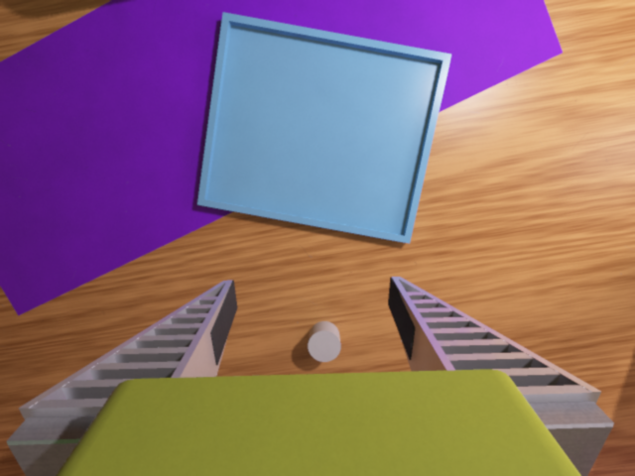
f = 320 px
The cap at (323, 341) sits 314 millimetres from the camera.
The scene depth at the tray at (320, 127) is 310 millimetres.
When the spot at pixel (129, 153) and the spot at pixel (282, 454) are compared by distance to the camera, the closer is the spot at pixel (282, 454).
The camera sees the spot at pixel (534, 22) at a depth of 297 millimetres.
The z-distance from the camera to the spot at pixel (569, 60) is 301 millimetres.
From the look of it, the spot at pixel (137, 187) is 323 millimetres from the camera.
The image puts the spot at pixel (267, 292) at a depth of 335 millimetres.
